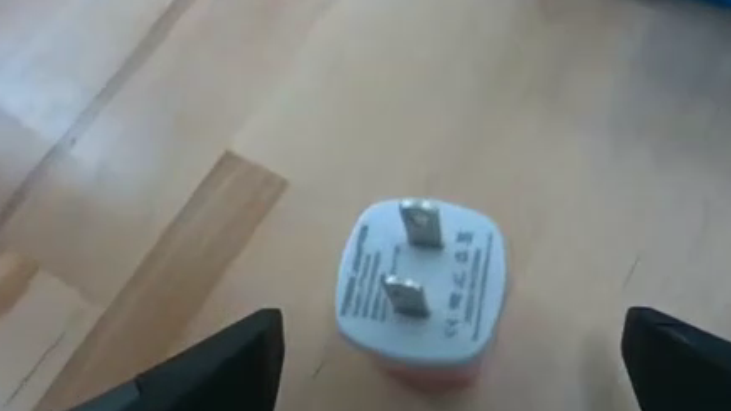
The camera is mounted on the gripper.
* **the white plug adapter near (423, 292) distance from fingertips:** 1.8 centimetres.
